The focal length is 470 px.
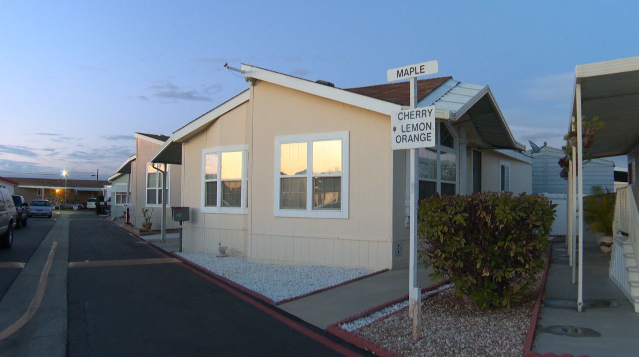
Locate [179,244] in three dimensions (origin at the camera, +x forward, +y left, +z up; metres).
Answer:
(14.44, 4.29, -2.02)

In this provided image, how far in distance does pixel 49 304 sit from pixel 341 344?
4.76 metres

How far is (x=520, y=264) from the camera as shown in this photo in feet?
18.8

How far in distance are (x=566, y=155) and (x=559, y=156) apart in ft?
34.5

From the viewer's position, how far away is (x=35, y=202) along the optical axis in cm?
3631

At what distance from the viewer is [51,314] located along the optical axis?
21.8 ft

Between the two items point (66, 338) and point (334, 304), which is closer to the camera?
point (66, 338)

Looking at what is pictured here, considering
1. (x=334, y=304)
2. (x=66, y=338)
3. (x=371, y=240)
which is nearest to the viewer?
(x=66, y=338)

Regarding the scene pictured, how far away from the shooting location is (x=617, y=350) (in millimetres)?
4594

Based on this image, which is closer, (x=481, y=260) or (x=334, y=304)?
(x=481, y=260)

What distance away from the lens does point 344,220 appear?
9750 mm

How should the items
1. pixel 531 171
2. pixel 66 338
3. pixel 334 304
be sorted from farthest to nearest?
pixel 531 171 → pixel 334 304 → pixel 66 338

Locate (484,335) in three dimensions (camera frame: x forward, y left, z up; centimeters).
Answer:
(519, -182, -173)

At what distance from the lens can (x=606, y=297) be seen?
263 inches

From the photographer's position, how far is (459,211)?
5801 millimetres

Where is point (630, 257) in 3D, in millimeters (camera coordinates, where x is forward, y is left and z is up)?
(6703, -4432, -1123)

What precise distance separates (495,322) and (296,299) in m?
2.97

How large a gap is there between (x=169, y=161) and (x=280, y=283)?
9.93 metres

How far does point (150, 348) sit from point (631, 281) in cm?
606

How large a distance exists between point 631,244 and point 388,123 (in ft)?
14.9

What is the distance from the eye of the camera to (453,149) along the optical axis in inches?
467

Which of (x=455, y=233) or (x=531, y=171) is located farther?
(x=531, y=171)

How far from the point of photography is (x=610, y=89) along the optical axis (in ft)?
20.7
